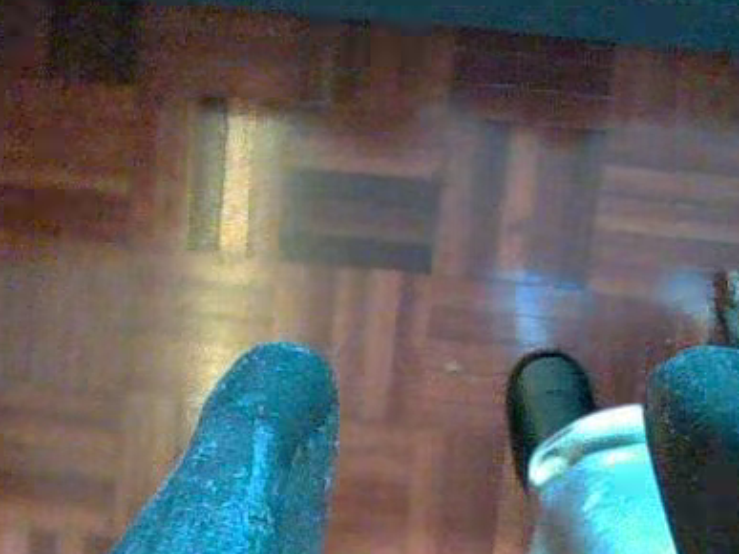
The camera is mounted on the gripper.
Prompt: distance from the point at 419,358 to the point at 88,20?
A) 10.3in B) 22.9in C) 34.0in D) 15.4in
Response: D

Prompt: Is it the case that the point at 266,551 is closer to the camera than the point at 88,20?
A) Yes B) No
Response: A

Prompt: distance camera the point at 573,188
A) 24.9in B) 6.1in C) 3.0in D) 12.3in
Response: A

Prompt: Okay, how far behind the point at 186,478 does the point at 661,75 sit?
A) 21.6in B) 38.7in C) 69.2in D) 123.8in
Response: A

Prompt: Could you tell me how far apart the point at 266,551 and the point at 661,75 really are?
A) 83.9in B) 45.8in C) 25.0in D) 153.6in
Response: C

